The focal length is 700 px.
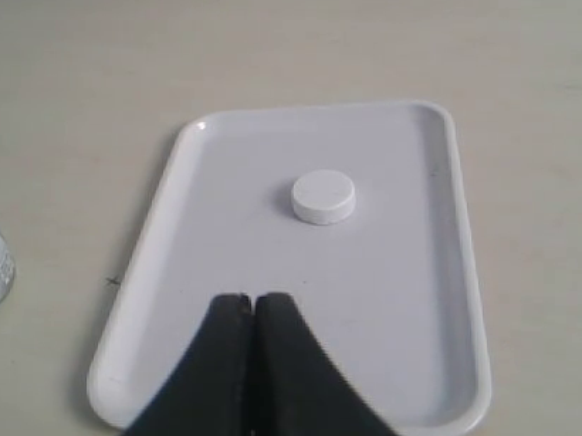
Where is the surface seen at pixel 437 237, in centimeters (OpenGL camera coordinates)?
(8.5, -1.1, -41.5)

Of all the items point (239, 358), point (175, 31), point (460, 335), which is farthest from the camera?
point (175, 31)

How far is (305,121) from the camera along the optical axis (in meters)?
0.516

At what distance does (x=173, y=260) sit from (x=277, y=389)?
13.80 inches

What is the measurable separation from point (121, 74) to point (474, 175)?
1.071ft

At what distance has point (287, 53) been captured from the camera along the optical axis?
605 mm

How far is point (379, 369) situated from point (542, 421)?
75 mm

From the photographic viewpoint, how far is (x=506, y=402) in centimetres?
34.4

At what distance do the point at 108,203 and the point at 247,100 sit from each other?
0.145 meters

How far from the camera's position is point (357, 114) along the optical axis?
1.678 feet

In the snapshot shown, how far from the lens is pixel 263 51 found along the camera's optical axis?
0.610m

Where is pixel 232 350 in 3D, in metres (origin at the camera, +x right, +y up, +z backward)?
(-0.008, -0.018, -0.097)

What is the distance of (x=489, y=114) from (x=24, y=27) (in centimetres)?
48.4

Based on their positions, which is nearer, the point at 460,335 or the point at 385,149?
the point at 460,335

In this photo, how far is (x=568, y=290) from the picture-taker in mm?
386

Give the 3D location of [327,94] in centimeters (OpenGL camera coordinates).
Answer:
(2.9, 9.7, -54.9)

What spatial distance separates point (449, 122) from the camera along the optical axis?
47.8cm

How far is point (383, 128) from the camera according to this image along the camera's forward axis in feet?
1.642

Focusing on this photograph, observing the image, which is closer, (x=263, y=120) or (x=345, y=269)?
(x=345, y=269)

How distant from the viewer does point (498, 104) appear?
1.679 ft

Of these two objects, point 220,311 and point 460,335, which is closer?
point 220,311

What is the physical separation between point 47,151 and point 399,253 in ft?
0.963

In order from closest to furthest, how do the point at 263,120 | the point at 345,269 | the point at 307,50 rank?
the point at 345,269, the point at 263,120, the point at 307,50
